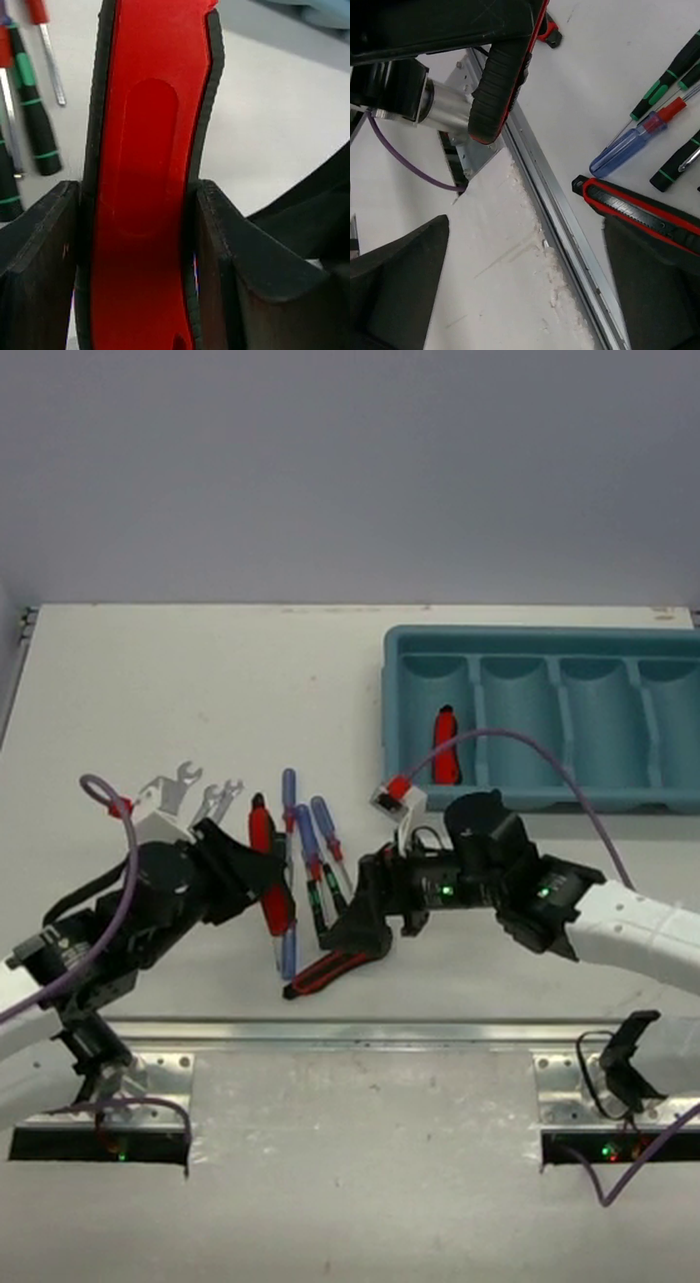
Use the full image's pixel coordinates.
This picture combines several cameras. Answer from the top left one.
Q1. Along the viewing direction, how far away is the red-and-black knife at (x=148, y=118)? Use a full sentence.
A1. The distance from the camera to the red-and-black knife at (x=148, y=118) is 4.8 inches.

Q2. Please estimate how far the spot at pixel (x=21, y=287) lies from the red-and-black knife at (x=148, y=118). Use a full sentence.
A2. The distance of the spot at pixel (x=21, y=287) from the red-and-black knife at (x=148, y=118) is about 2.1 inches.

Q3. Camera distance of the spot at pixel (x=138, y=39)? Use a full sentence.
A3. Along the camera's viewing axis, the spot at pixel (x=138, y=39) is 4.6 inches out.

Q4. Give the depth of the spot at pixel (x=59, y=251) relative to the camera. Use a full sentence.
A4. The distance between the lens and the spot at pixel (x=59, y=251) is 4.6 inches.

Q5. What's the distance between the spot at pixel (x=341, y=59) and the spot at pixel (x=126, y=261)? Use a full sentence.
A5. The spot at pixel (x=341, y=59) and the spot at pixel (x=126, y=261) are 24.6 inches apart.

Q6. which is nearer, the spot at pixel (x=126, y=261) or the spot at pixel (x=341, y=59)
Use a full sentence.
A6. Of the spot at pixel (x=126, y=261) and the spot at pixel (x=341, y=59), nearest the camera position is the spot at pixel (x=126, y=261).

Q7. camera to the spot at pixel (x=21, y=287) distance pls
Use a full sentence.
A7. The range from the camera to the spot at pixel (x=21, y=287) is 3.4 inches.

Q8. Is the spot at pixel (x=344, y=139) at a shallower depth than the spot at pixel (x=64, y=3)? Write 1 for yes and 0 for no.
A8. 0

